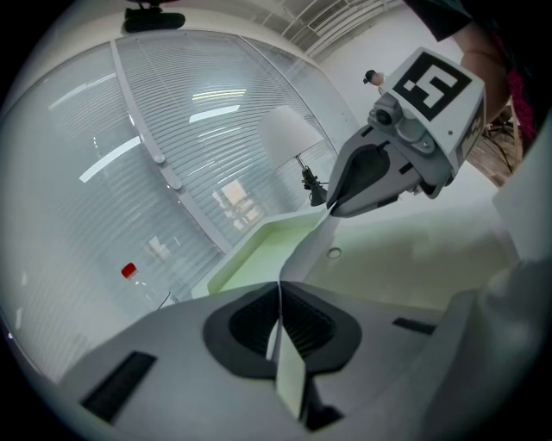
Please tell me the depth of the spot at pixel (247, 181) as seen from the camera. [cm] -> The depth is 46.3 cm.
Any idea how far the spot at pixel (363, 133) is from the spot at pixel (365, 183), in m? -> I'd say 0.067 m.
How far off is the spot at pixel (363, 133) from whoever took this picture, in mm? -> About 121 mm.
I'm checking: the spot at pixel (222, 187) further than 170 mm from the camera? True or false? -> true
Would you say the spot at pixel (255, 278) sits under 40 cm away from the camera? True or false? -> true
